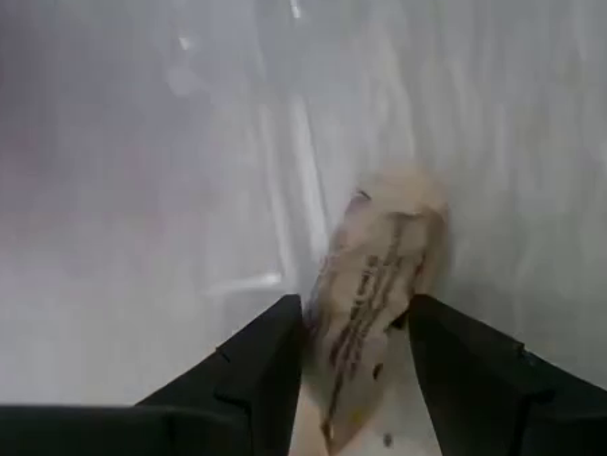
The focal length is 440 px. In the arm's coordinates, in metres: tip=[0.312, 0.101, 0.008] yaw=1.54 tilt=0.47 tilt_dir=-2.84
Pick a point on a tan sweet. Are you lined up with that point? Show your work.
Tan sweet: pixel (377, 266)
Spot straight below the gripper: (362, 318)
Gap right in the image ≈ 0.004 m
Gap up in the image ≈ 0.012 m
Image right, in the arm's axes = (cos(yaw), sin(yaw)) = (cos(1.54), sin(1.54)) = (0.031, 1.000)
Image up, in the arm's axes = (-sin(yaw), cos(yaw)) = (-1.000, 0.031)
Move = gap right · image right + gap up · image up = 0.004 · (0.031, 1.000) + 0.012 · (-1.000, 0.031) = (-0.012, 0.004) m
Target = tip + move = (0.312, 0.101) + (-0.012, 0.004) = (0.300, 0.105) m
Distance to move = √((-0.012)² + 0.004²) = 0.013 m
Lined up (within 0.02 m)? 0.013 < 0.02, so yes
